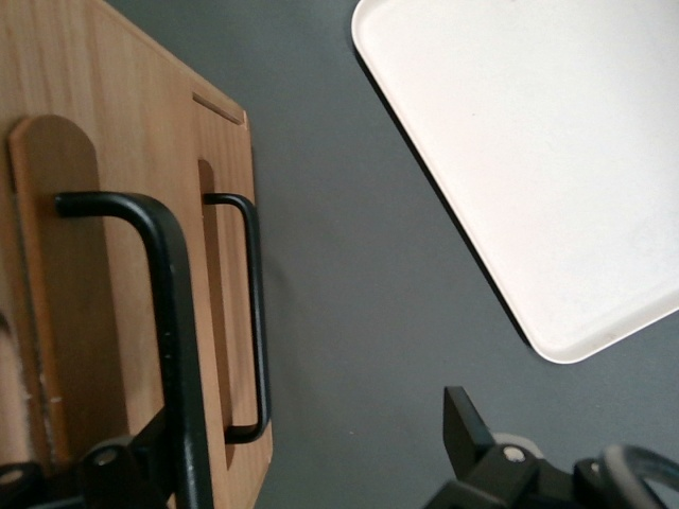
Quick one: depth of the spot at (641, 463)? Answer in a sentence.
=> The camera sees the spot at (641, 463) at a depth of 116 millimetres.
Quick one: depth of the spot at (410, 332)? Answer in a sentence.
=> The camera sees the spot at (410, 332) at a depth of 396 millimetres.
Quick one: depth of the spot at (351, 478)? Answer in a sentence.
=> The camera sees the spot at (351, 478) at a depth of 421 millimetres.
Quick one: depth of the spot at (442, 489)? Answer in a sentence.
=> The camera sees the spot at (442, 489) at a depth of 77 millimetres.
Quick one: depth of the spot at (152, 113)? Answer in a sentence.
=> The camera sees the spot at (152, 113) at a depth of 192 millimetres.
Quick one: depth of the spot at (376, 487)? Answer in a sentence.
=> The camera sees the spot at (376, 487) at a depth of 421 millimetres.
